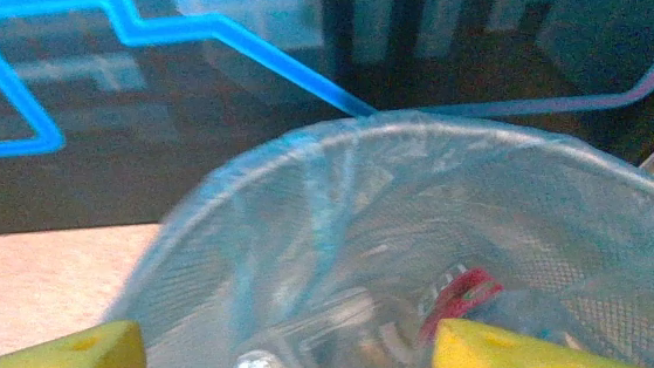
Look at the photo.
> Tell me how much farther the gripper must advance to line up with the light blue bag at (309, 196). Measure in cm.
10.8
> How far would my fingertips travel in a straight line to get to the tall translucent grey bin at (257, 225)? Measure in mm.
103
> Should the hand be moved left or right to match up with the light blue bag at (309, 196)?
right
